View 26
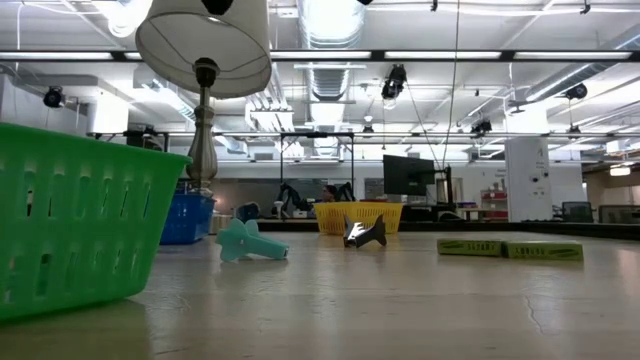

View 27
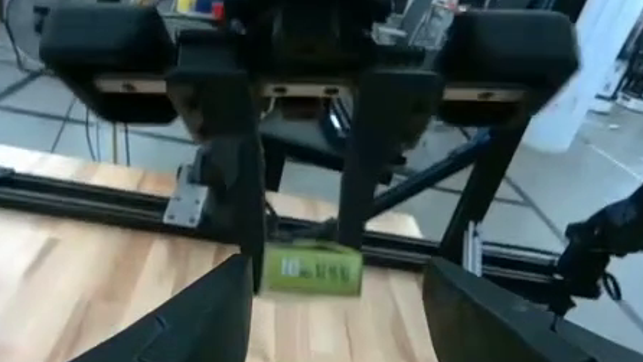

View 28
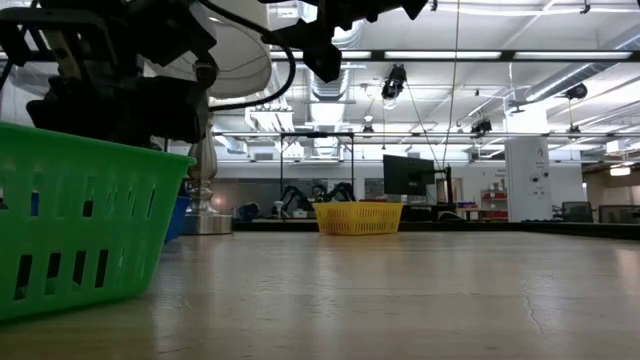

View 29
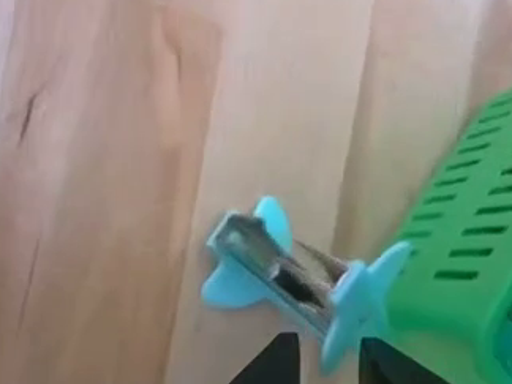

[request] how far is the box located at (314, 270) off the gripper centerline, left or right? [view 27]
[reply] left 0.5 cm
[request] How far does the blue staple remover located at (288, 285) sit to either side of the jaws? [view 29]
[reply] left 0.9 cm
